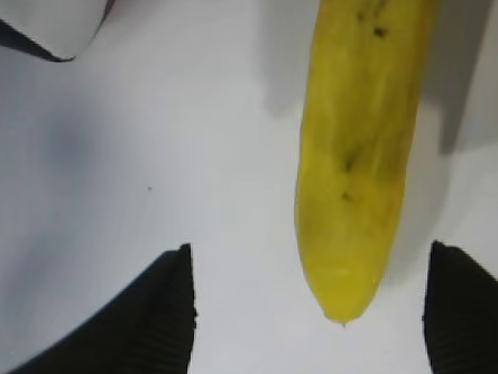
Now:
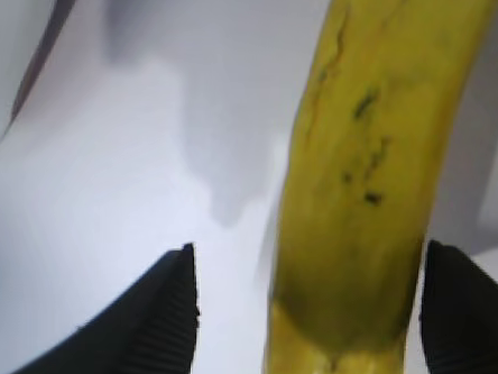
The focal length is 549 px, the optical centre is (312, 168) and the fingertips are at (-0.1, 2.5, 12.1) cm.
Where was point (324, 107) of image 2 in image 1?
out of view
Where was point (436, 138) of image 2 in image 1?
out of view
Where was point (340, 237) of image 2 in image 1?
[355, 63]
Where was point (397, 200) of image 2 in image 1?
[398, 33]
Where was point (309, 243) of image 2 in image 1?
[332, 70]
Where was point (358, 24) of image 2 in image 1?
out of view
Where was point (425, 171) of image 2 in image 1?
[420, 14]
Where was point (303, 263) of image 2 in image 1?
[327, 88]
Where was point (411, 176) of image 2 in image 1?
[409, 15]
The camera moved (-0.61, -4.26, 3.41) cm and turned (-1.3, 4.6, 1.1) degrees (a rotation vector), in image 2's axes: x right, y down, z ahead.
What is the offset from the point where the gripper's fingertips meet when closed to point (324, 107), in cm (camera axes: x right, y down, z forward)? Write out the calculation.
In image 1: out of view, so can't triangulate
Estimated depth ≈ 10.3 cm
Right of the camera = (x - centre x) · depth / focal length = (324 - 312) · 10.3 / 549 = 0.2 cm
Down from the camera = (y - centre y) · depth / focal length = (107 - 168) · 10.3 / 549 = -1.1 cm
From the fingertips = (right, down, depth) - fingertips = (0.2, -1.1, 10.3) - (-0.1, 2.5, 12.1) = (0.3, -3.6, -1.8) cm
Between the fingers? no
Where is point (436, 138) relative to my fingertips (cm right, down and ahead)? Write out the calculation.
In image 1: out of view, so can't triangulate
Estimated depth ≈ 10.3 cm
Right of the camera = (x - centre x) · depth / focal length = (436 - 312) · 10.3 / 549 = 2.3 cm
Down from the camera = (y - centre y) · depth / focal length = (138 - 168) · 10.3 / 549 = -0.6 cm
From the fingertips = (right, down, depth) - fingertips = (2.3, -0.6, 10.3) - (-0.1, 2.5, 12.1) = (2.4, -3.1, -1.8) cm
Between the fingers? no
